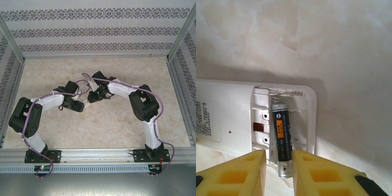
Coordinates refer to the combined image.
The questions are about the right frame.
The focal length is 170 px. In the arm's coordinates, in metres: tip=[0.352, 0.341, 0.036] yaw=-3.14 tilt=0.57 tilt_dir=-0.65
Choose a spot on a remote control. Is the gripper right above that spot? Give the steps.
Remote control: pixel (208, 118)
Spot straight below the gripper: (286, 151)
Error right in the image ≈ -0.059 m
Error up in the image ≈ 0.014 m
Image right, in the arm's axes = (cos(yaw), sin(yaw)) = (cos(-3.14), sin(-3.14)) = (-1.000, -0.002)
Image up, in the arm's axes = (-sin(yaw), cos(yaw)) = (0.002, -1.000)
Move = error right · image right + error up · image up = -0.059 · (-1.000, -0.002) + 0.014 · (0.002, -1.000) = (0.059, -0.014) m
Goal = tip + move = (0.352, 0.341) + (0.059, -0.014) = (0.411, 0.327) m
Length of the move = √(0.059² + (-0.014)²) = 0.061 m
Lined up (within 0.02 m)? 0.061 ≥ 0.02, so no
